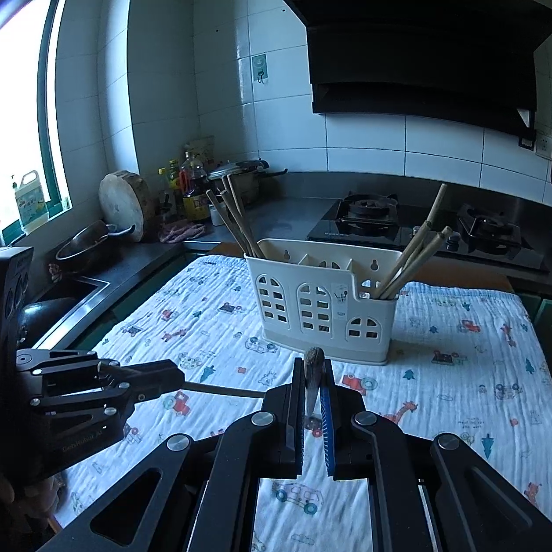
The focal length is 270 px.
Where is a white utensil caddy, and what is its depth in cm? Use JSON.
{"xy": [315, 290], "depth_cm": 31.5}
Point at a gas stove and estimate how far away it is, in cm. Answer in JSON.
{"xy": [374, 221], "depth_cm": 81.8}
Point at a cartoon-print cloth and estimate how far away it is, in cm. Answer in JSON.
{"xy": [464, 369], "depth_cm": 32.8}
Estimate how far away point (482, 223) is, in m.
0.712
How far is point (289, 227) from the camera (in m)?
0.846
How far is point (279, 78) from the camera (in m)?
0.870
